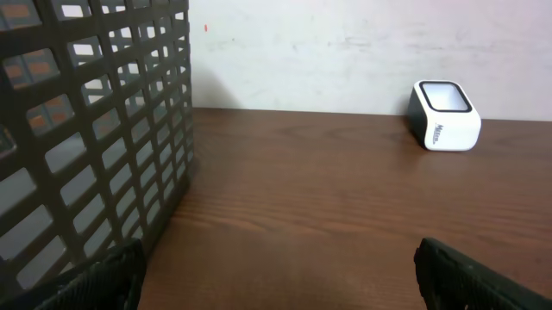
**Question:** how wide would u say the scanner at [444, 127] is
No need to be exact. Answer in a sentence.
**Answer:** A grasp on the scanner at [444, 127] requires a jaw opening of about 0.12 m.

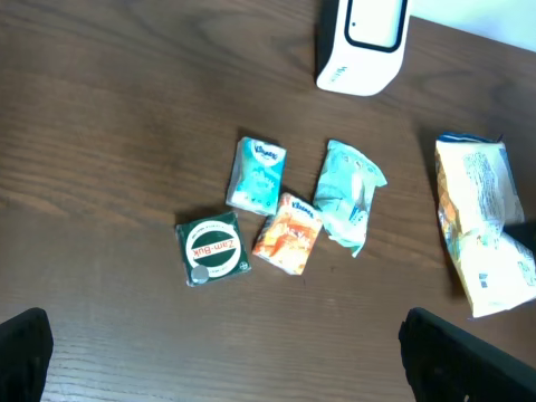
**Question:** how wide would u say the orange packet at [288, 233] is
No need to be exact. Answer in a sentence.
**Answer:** A grasp on the orange packet at [288, 233] requires a jaw opening of about 0.05 m.

